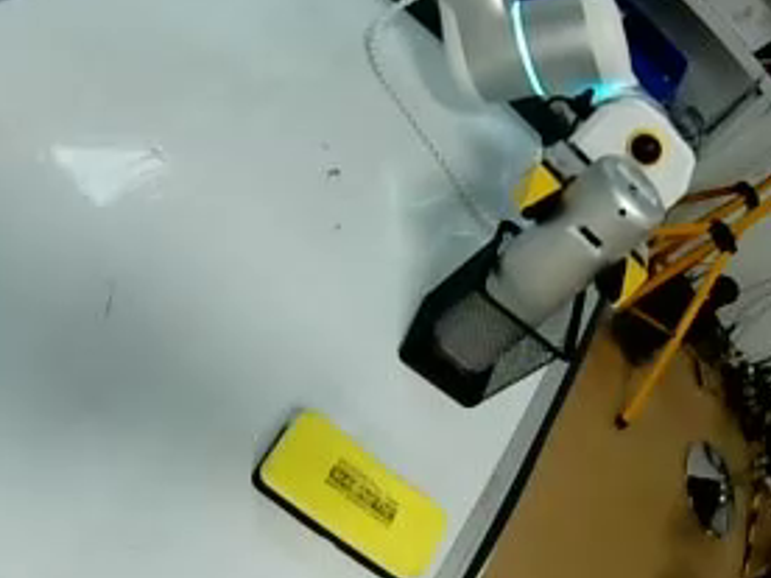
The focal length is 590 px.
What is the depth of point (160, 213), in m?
0.36
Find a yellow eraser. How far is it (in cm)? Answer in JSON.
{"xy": [314, 473], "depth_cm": 31.8}
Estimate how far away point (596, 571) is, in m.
1.51
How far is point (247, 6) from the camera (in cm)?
49.8
